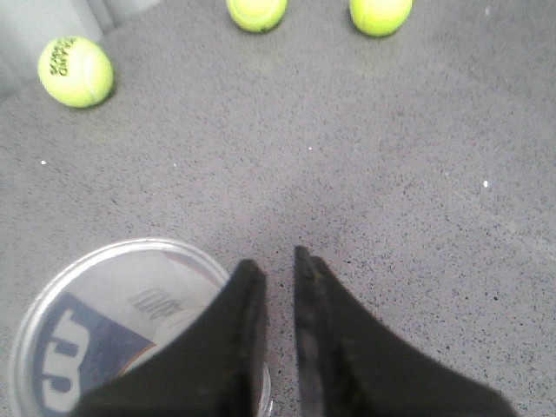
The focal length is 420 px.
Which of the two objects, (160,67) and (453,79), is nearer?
(453,79)

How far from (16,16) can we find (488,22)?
1.692 ft

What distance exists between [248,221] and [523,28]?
38.2 centimetres

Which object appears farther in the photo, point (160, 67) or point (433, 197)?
point (160, 67)

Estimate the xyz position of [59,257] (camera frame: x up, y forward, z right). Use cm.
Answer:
(-6.3, 39.5, -20.2)

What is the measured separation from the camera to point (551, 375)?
1.031 ft

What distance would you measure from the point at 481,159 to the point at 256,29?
0.282 m

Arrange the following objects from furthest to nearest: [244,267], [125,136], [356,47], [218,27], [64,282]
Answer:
[218,27] → [356,47] → [125,136] → [64,282] → [244,267]

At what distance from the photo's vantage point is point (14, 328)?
0.366 metres

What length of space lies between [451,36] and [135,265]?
45.5 centimetres

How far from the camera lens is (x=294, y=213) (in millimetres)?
395

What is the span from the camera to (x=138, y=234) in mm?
400

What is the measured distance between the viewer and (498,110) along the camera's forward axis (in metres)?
0.432

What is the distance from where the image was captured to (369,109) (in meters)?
0.446

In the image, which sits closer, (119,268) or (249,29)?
(119,268)

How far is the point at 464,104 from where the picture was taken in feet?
1.442

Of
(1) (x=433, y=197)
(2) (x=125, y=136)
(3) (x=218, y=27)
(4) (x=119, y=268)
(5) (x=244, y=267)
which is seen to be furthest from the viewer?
(3) (x=218, y=27)

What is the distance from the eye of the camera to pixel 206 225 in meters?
0.398

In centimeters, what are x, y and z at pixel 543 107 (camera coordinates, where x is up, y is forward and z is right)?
(8.2, 43.0, 26.5)

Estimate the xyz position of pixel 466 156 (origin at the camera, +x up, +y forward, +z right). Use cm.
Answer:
(3.1, 40.9, 17.9)

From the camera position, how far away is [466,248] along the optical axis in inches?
14.39

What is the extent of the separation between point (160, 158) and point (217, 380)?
0.401m

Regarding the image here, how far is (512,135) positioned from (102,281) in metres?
0.400
